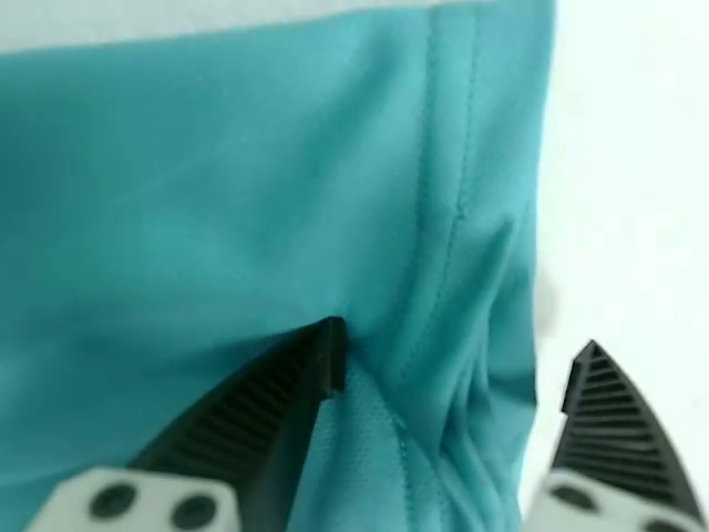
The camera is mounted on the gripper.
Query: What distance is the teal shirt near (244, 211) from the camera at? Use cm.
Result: About 11.3 centimeters.
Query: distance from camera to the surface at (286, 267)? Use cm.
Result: About 11.9 centimeters.
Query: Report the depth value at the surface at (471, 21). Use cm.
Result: About 9.8 centimeters.
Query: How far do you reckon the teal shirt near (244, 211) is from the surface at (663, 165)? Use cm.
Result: About 9.1 centimeters.
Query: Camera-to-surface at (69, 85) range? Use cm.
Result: About 10.3 centimeters.
